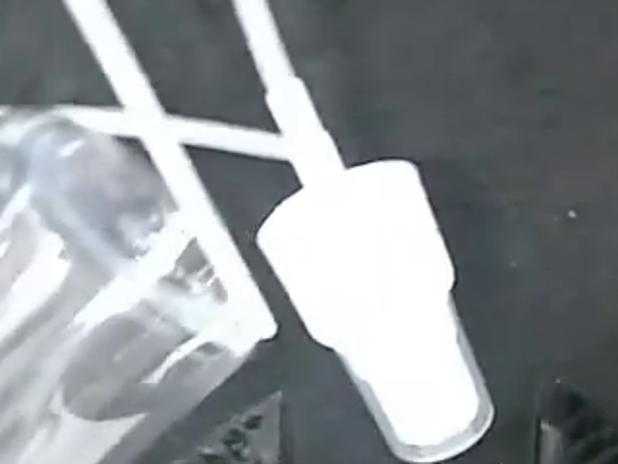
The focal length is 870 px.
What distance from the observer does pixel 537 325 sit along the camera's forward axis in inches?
5.89

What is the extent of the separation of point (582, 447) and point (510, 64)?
0.061 metres

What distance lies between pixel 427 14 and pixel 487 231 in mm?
36

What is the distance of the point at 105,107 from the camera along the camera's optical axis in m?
0.144

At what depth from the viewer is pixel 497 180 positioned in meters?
0.143

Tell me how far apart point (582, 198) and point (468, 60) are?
30mm

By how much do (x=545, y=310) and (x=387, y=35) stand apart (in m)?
0.053

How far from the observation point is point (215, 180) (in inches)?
5.74

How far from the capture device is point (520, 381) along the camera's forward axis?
15.3 centimetres

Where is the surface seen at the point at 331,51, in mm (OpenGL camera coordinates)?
(4, 28, -140)

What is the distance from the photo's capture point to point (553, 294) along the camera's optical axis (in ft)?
0.485

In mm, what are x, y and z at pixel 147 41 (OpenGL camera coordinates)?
(-24, 29, -141)

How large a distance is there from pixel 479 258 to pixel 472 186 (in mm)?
13

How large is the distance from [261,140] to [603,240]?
0.195 feet

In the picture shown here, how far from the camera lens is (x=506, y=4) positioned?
13.6 cm

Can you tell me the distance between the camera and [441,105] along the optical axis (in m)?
0.141

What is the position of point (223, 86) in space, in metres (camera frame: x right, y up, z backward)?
(-0.013, 0.023, -0.142)

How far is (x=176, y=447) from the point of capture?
0.527ft
